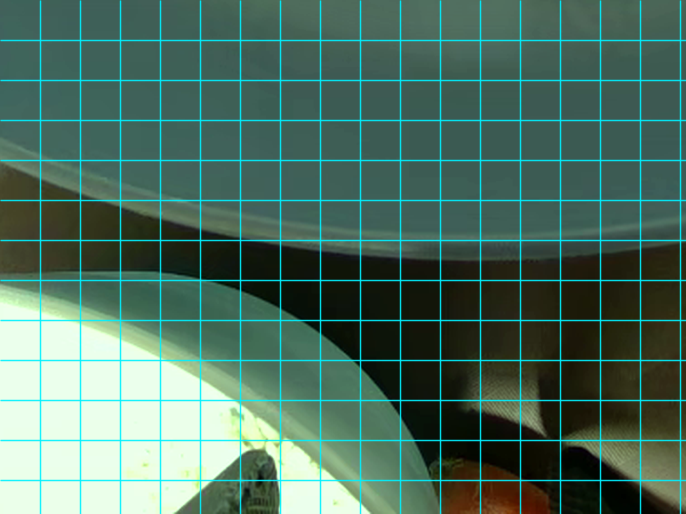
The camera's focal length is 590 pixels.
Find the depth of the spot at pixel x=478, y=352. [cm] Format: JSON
{"estimate_cm": 9.9}
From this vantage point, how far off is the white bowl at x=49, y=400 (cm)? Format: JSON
{"estimate_cm": 10.7}
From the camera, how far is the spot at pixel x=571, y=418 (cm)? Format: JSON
{"estimate_cm": 9.9}
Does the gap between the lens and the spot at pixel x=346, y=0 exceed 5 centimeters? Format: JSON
{"estimate": true}
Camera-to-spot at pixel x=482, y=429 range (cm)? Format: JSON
{"estimate_cm": 10.3}
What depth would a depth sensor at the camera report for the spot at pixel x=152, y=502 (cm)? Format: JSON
{"estimate_cm": 10.8}
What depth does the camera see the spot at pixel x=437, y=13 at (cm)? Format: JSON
{"estimate_cm": 8.7}
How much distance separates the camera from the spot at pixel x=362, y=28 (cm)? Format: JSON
{"estimate_cm": 8.8}
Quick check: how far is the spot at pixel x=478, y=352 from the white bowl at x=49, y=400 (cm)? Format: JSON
{"estimate_cm": 7.4}
